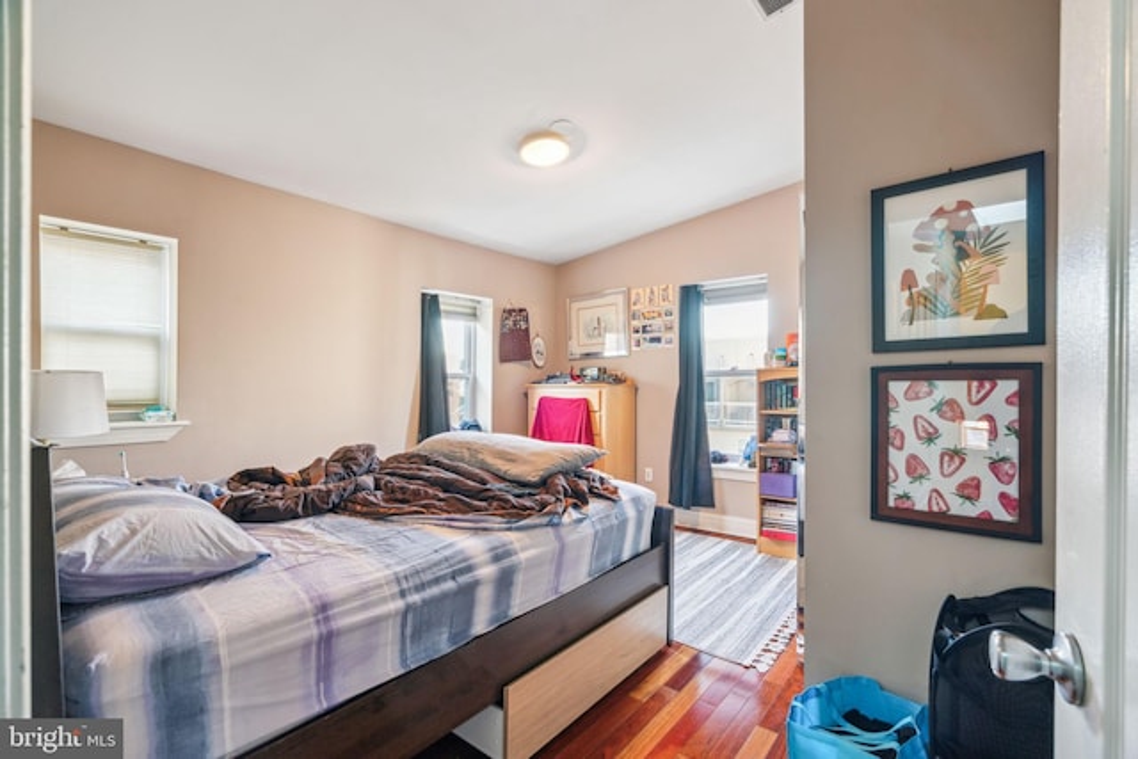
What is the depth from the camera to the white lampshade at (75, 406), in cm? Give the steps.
Opposite edges: (31, 406), (107, 406)
Real size across the line of sight ≈ 27.9 cm
Size in pixels = 107 − 31 = 76 px
Focal length ≈ 490 px
Distance = focal length × real size ÷ size in pixels = 490 × 27.9 ÷ 76 = 179.9 cm
